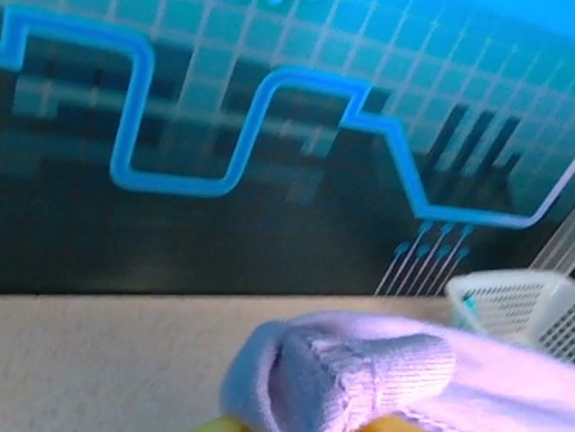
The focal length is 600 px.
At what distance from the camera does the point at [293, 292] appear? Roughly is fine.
Approximately 762 millimetres
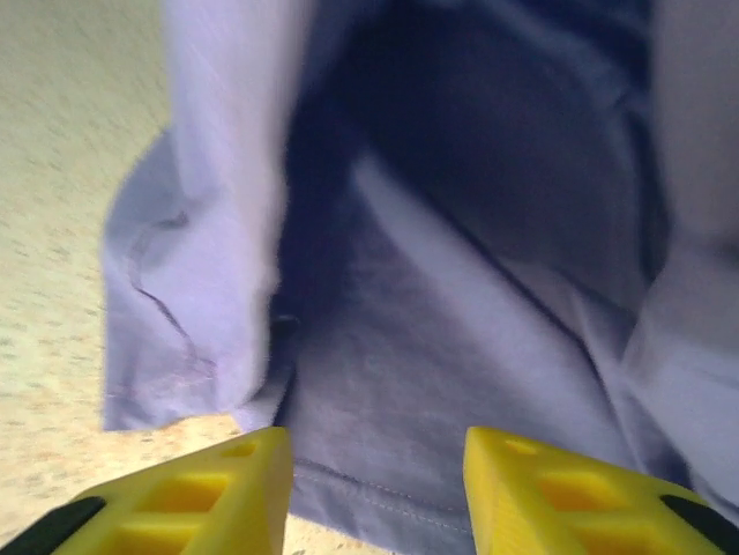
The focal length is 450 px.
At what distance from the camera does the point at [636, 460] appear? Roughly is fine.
Approximately 162 millimetres
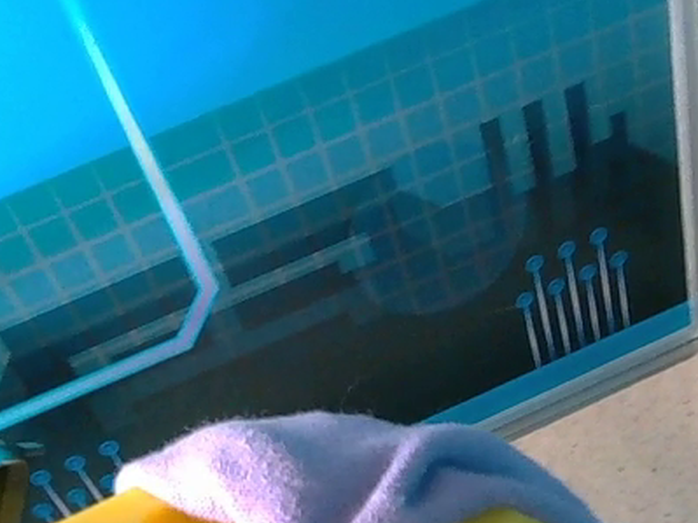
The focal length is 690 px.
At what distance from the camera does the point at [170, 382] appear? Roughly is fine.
Approximately 651 millimetres
